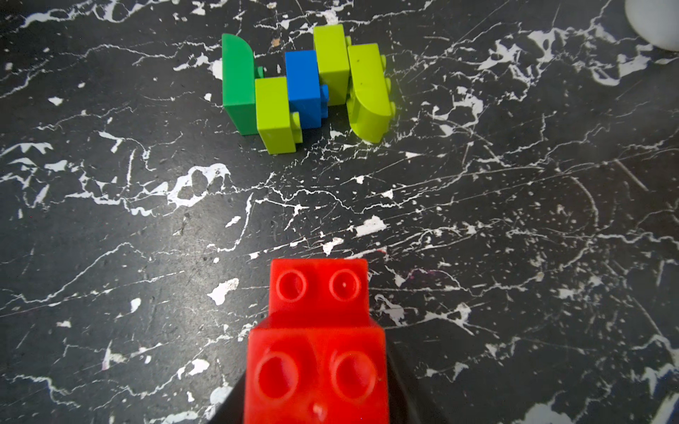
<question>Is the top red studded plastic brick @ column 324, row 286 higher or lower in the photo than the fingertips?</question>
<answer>Higher.</answer>
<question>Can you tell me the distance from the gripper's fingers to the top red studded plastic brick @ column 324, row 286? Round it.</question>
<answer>Roughly 4 centimeters.</answer>
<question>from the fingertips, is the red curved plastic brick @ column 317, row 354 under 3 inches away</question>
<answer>Yep.</answer>
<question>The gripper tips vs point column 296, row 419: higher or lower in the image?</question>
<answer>Higher.</answer>
